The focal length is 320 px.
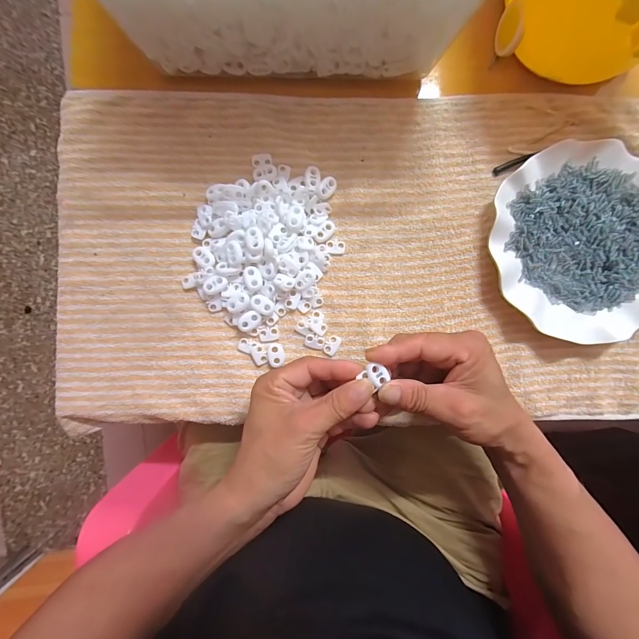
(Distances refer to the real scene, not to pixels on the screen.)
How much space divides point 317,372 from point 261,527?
12.5cm

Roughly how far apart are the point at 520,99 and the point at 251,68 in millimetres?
260

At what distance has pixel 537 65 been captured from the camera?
30.1 centimetres

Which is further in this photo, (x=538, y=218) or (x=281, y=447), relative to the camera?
(x=538, y=218)

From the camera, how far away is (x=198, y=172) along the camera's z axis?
0.302 metres

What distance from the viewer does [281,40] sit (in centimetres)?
25.4

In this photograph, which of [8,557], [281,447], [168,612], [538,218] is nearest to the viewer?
[281,447]

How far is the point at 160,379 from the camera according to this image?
0.292 meters

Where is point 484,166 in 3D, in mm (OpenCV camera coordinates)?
(161, -149, 311)

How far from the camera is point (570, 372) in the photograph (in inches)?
12.34

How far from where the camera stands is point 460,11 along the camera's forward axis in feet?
0.756

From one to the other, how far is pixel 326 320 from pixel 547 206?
0.232 metres

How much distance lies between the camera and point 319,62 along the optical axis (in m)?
0.276

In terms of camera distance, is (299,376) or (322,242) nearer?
(299,376)

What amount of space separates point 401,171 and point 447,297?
0.424 ft

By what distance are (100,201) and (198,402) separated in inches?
8.11

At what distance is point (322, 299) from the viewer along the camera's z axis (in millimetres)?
299

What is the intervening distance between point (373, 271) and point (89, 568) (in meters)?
0.335

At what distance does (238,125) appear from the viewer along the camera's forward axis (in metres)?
0.304

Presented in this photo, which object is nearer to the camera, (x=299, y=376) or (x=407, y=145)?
(x=299, y=376)

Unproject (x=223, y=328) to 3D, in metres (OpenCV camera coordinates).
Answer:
(-0.089, 0.008, 0.296)

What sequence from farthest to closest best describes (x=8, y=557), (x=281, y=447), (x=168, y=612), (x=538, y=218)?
(x=8, y=557)
(x=538, y=218)
(x=168, y=612)
(x=281, y=447)

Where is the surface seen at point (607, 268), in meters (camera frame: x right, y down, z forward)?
(0.274, -0.049, 0.303)
